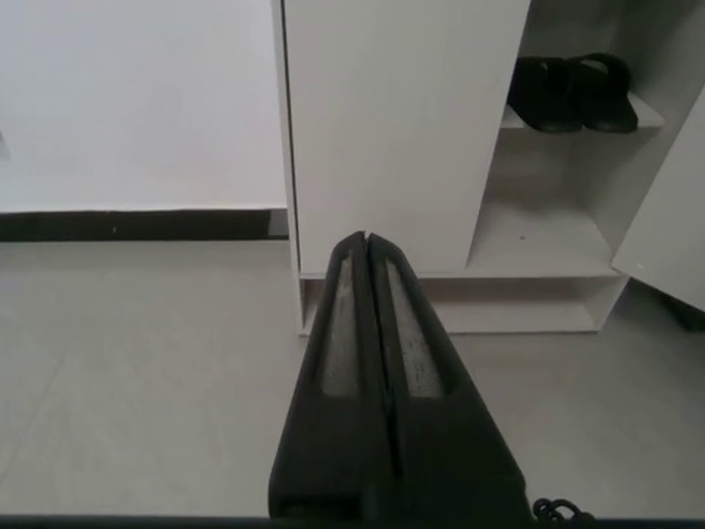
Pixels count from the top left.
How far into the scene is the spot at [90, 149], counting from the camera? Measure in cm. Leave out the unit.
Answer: 79.3
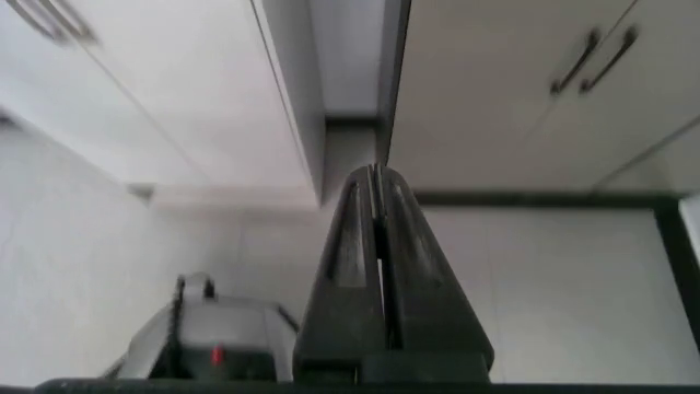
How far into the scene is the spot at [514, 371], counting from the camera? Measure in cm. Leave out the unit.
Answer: 98.7
